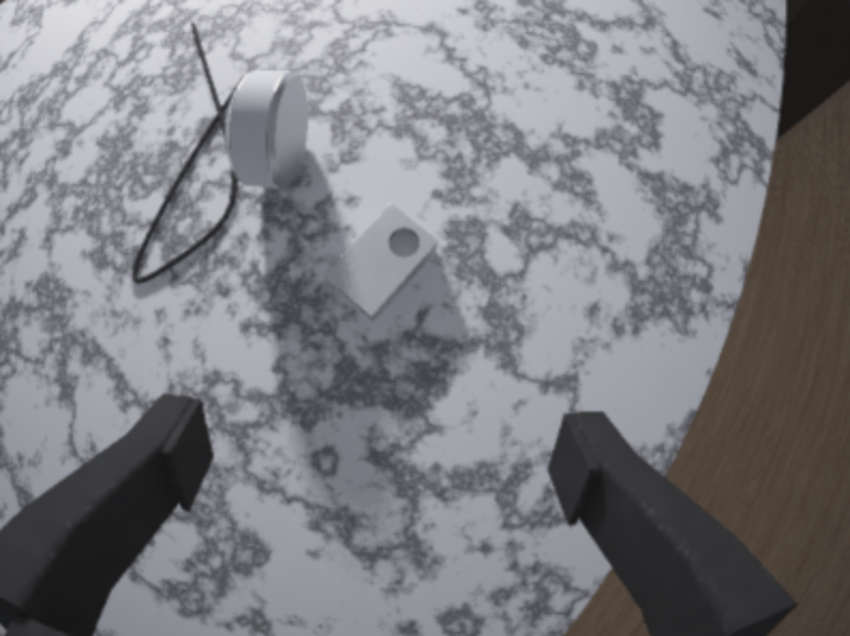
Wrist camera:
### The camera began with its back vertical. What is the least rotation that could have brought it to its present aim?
~81°

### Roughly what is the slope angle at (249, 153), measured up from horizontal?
~54°

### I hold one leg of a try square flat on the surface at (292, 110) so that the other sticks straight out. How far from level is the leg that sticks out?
~0°

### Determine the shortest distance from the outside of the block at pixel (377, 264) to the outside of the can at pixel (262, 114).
~0.065m

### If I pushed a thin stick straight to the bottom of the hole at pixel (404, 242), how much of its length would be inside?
~0.011m

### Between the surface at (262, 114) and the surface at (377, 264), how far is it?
~0.124m

